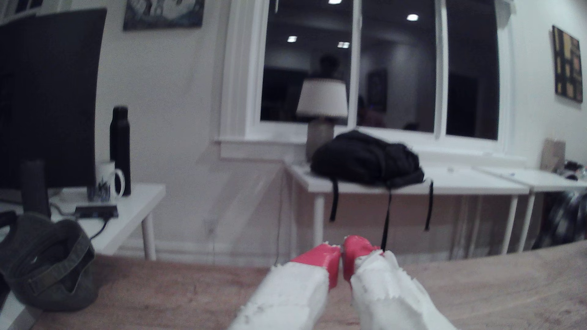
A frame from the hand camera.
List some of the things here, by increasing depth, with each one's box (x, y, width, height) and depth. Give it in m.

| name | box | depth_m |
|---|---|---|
| black monitor | [0, 9, 106, 180] | 0.578 |
| white mug | [95, 162, 30, 40] | 0.869 |
| black water bottle | [110, 106, 21, 90] | 0.922 |
| black backpack | [311, 130, 122, 120] | 1.662 |
| table lamp | [296, 78, 52, 84] | 1.759 |
| framed picture | [552, 26, 31, 77] | 2.312 |

